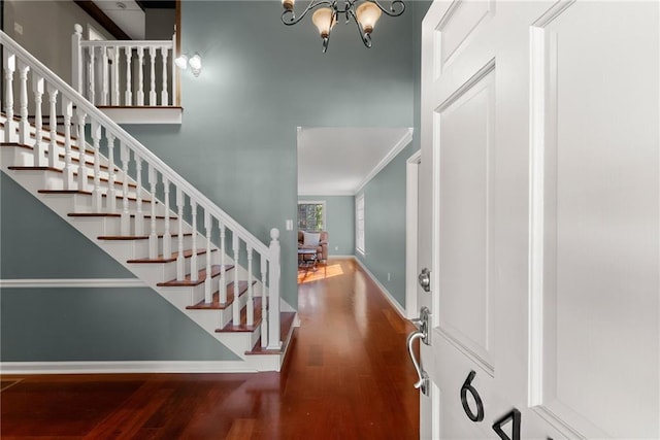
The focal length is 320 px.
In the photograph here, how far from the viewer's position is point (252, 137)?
336 centimetres

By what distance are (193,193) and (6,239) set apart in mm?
1376

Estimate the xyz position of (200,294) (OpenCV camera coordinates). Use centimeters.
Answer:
(-104, 59, 254)

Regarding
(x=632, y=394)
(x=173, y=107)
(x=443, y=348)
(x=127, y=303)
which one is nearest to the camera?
(x=632, y=394)

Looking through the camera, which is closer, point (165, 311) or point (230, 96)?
point (165, 311)

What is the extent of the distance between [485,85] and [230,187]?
3.00 meters

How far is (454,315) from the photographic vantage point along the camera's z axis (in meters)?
0.83

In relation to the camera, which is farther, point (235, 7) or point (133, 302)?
point (235, 7)

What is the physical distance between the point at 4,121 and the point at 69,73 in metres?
2.50

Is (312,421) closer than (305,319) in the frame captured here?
Yes

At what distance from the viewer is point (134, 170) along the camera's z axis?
11.1 feet

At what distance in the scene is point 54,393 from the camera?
2182mm

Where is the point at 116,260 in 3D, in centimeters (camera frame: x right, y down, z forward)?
(-161, 30, 239)

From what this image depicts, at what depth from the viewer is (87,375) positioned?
2.40 metres

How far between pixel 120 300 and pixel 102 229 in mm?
554

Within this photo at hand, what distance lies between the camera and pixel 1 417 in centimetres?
192

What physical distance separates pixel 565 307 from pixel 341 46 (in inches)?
137

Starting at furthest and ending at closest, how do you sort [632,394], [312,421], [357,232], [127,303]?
[357,232] → [127,303] → [312,421] → [632,394]

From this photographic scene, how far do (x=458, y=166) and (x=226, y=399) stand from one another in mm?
2107

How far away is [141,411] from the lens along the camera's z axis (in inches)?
77.5

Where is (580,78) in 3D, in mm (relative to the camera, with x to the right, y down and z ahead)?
(375, -212, 476)

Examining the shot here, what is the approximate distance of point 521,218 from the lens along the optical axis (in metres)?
0.57

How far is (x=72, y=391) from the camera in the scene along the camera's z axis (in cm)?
221
